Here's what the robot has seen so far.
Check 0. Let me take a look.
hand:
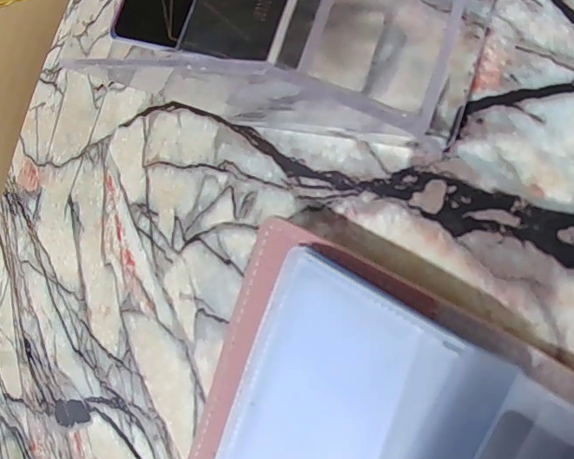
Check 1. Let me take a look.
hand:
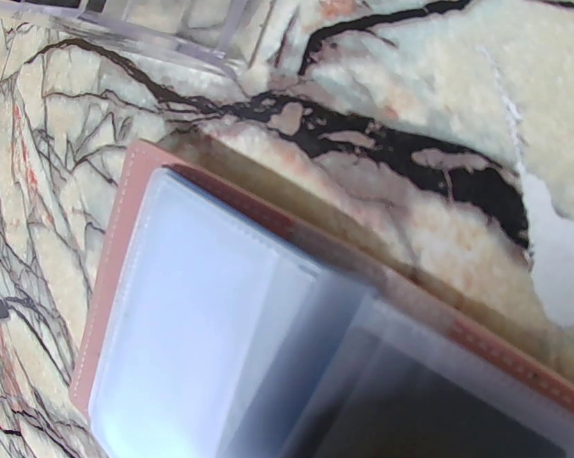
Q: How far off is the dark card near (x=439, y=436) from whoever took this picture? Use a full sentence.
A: Seen from the camera, the dark card near (x=439, y=436) lies at a depth of 0.078 m.
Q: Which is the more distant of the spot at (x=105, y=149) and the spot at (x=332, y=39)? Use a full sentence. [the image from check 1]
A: Measured from the camera, the farther of the spot at (x=105, y=149) and the spot at (x=332, y=39) is the spot at (x=105, y=149).
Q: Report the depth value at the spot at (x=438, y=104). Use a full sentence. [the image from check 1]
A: The z-distance from the camera to the spot at (x=438, y=104) is 0.093 m.
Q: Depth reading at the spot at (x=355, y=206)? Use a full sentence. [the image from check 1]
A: The range from the camera to the spot at (x=355, y=206) is 0.104 m.
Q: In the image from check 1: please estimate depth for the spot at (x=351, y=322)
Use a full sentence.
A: The distance from the camera to the spot at (x=351, y=322) is 0.092 m.
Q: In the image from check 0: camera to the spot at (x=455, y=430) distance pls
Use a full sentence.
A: The picture puts the spot at (x=455, y=430) at a depth of 0.106 m.
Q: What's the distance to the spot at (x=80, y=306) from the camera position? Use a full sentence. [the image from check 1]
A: The spot at (x=80, y=306) has a depth from the camera of 0.171 m.
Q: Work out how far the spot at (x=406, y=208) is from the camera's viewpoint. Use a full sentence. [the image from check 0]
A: The scene depth at the spot at (x=406, y=208) is 0.143 m.
